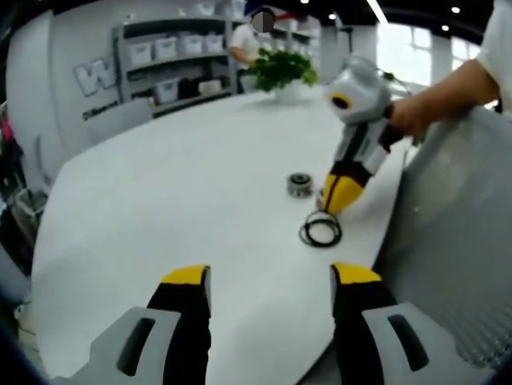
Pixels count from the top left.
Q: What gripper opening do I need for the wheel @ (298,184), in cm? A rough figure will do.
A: 4 cm.
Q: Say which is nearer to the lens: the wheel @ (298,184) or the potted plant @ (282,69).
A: The wheel.
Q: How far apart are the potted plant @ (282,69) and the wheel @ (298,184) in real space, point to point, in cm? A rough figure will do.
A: 74 cm.
